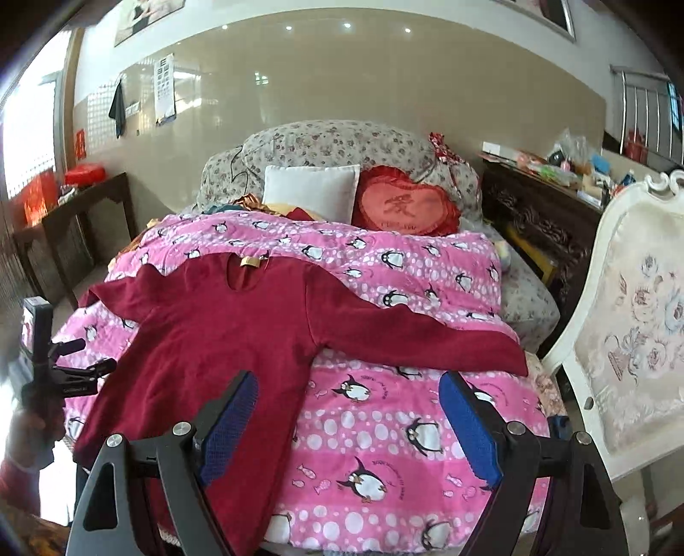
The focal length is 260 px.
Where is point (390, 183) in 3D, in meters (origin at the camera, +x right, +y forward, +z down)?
(0.197, 1.017, -0.505)

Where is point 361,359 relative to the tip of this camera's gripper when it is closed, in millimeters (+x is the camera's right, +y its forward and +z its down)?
(26, 275, 49)

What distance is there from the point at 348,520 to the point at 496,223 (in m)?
1.352

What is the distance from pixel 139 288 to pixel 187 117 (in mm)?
1396

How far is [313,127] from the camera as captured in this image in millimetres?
999

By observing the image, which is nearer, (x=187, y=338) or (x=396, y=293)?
(x=187, y=338)

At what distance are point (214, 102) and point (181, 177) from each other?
21.69 inches

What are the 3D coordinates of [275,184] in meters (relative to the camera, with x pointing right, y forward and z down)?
(-0.288, 1.012, -0.503)

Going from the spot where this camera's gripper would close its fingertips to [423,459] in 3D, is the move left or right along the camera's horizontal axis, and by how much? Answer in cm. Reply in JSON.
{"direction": "right", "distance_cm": 9.9}

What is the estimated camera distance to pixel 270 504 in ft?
0.721

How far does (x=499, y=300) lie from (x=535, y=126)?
1329mm

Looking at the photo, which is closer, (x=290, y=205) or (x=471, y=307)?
(x=471, y=307)

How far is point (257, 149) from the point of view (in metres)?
1.034

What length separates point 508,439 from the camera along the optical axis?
0.064 meters

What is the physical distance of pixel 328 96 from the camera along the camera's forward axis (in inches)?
41.41

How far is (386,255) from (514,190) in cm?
88.7

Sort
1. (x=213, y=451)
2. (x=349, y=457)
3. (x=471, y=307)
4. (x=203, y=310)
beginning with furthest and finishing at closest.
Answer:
(x=471, y=307) > (x=203, y=310) > (x=349, y=457) > (x=213, y=451)

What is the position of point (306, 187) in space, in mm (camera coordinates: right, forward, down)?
(-147, 976, -466)

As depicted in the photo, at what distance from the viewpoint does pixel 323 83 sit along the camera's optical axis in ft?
3.308

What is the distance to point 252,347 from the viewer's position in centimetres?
40.9

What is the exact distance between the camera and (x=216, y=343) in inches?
16.24

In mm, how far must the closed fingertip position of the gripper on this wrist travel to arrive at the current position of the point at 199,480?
87

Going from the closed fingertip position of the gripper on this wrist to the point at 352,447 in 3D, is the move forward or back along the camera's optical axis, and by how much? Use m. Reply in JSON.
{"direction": "forward", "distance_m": 0.158}

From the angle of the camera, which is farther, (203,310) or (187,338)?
(203,310)

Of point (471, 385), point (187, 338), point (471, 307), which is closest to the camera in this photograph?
point (471, 385)

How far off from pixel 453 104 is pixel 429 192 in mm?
648

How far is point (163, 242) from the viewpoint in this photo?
0.625m
